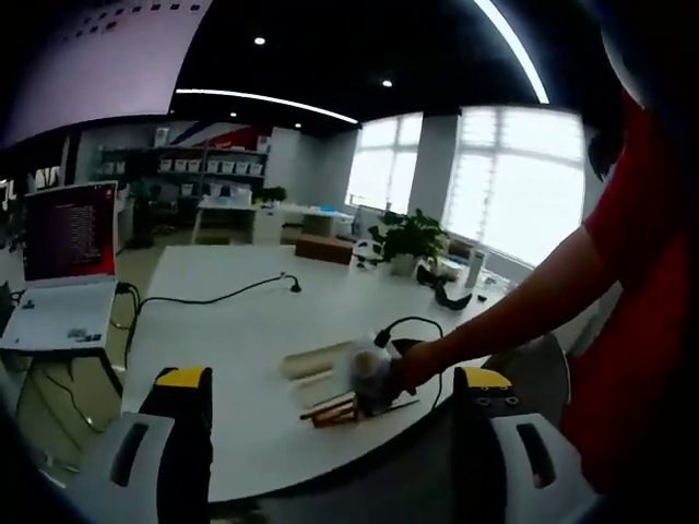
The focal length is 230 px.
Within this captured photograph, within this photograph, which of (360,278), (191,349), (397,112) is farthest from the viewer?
(397,112)

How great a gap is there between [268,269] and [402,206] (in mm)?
3151

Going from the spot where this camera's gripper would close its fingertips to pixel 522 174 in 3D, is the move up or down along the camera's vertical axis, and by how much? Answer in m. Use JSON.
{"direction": "up", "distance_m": 1.073}

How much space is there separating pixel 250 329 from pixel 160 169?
5892mm

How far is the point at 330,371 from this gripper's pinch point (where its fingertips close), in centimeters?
38.1

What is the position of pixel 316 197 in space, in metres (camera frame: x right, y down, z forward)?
(-0.697, -1.842, 6.083)

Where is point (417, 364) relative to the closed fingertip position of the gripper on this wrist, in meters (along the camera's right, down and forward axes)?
(0.101, 0.078, 0.144)

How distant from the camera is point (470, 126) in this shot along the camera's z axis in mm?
2328

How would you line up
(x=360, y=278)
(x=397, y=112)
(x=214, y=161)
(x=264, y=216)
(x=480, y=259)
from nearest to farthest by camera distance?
(x=360, y=278), (x=480, y=259), (x=264, y=216), (x=397, y=112), (x=214, y=161)

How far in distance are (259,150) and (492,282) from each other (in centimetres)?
563.5

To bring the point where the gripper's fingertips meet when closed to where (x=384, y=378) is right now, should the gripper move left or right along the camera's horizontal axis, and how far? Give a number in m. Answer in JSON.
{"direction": "right", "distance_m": 0.055}

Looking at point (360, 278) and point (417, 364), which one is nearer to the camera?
point (417, 364)

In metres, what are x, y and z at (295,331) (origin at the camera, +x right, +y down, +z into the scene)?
(-0.122, 0.175, 0.583)

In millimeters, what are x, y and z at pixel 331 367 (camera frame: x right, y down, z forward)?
(-23, 224, 472)

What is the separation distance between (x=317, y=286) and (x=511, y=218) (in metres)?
2.42

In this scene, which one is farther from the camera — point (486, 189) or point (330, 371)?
point (486, 189)

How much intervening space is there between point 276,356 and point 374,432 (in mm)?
268

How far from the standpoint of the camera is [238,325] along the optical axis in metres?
0.55

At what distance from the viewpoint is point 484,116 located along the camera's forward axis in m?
2.11

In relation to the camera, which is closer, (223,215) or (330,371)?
(330,371)

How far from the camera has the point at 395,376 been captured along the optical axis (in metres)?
0.27

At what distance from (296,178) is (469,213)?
4581mm

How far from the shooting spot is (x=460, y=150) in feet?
8.34

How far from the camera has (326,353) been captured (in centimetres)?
50.3

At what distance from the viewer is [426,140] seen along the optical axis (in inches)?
116.04

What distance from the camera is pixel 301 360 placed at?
0.46 m

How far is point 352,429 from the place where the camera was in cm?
32.4
